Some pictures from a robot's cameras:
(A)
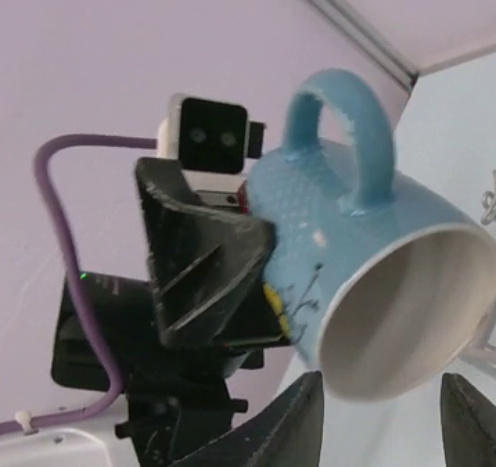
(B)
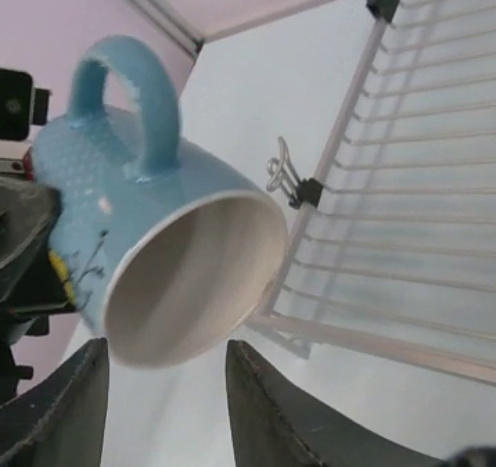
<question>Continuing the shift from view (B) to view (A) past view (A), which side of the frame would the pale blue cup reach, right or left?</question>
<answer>right</answer>
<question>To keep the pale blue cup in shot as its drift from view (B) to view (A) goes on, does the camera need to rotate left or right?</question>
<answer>right</answer>
